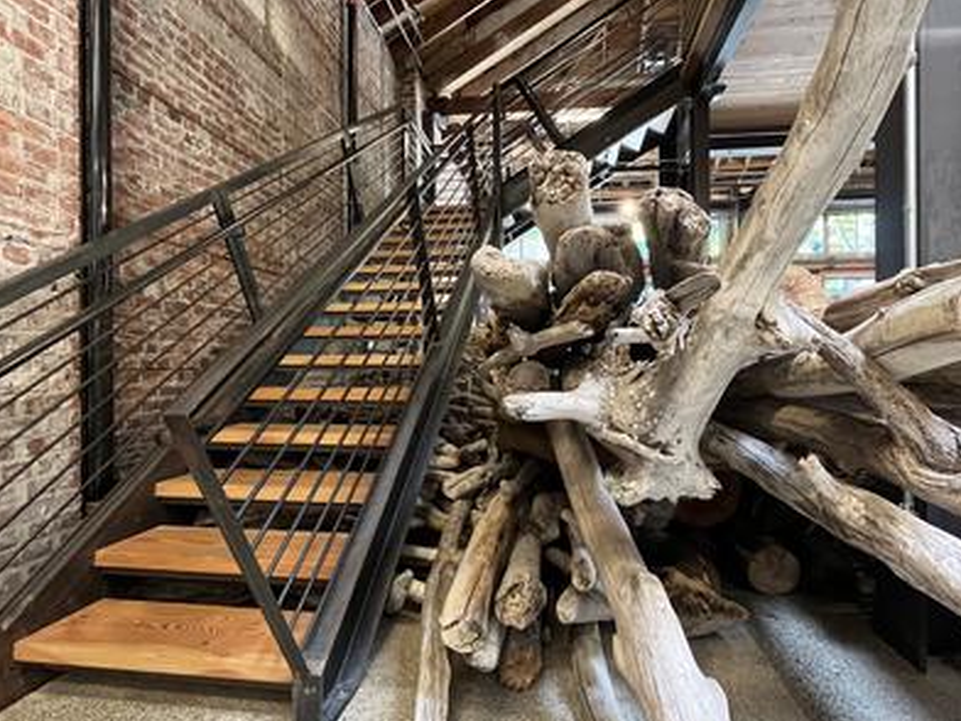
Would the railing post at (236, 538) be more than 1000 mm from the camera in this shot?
yes

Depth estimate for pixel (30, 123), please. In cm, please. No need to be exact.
351 cm

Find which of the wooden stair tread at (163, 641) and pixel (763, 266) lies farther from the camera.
the wooden stair tread at (163, 641)

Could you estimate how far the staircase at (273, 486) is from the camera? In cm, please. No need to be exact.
382 cm

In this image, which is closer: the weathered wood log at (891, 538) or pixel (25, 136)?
the weathered wood log at (891, 538)

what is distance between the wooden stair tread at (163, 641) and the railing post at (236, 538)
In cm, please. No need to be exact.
106 cm

